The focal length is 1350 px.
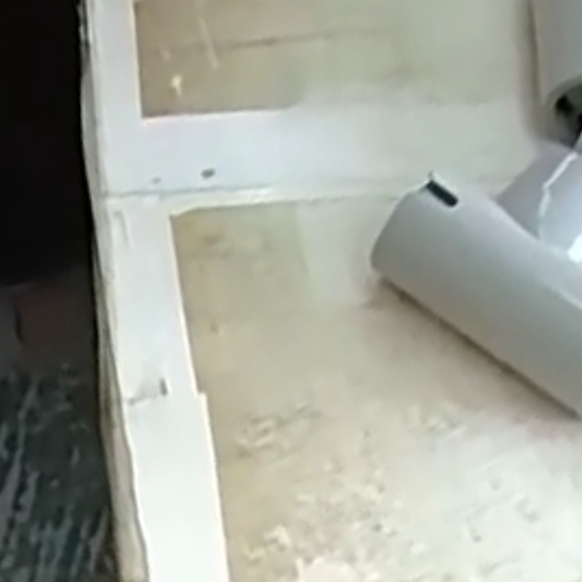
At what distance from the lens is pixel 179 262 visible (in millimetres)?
378

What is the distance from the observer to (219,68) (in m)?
0.428

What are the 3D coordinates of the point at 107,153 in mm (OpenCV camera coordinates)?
(-55, -41, 402)

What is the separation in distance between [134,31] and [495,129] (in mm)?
120

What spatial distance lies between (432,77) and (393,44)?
0.017 metres

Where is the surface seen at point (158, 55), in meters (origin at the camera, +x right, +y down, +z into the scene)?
(-0.042, -0.075, 0.426)

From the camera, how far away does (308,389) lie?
36.3cm

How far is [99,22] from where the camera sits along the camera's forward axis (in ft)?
1.427

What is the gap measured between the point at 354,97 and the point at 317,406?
0.113m

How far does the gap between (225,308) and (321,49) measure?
0.107 metres

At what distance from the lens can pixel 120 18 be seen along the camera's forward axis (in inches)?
17.15

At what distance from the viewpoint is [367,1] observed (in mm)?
449

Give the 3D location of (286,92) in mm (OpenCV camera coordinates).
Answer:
(-1, -62, 424)

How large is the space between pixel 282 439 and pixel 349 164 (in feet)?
0.318

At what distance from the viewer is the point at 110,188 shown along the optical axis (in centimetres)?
39.5

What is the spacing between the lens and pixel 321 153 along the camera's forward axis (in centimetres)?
41.1

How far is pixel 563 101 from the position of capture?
40.7cm

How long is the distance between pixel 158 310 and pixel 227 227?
36 millimetres
